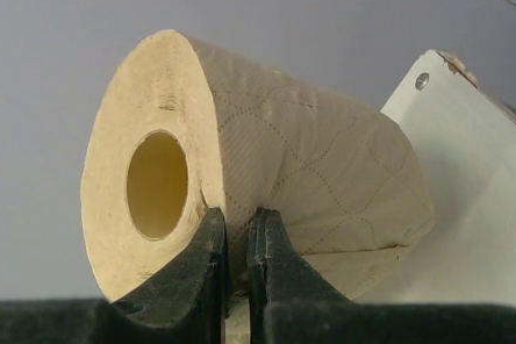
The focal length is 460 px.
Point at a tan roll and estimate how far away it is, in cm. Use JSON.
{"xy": [201, 129], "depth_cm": 14.4}
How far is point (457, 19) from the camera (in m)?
0.447
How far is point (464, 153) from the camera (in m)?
0.240
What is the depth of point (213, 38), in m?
0.416
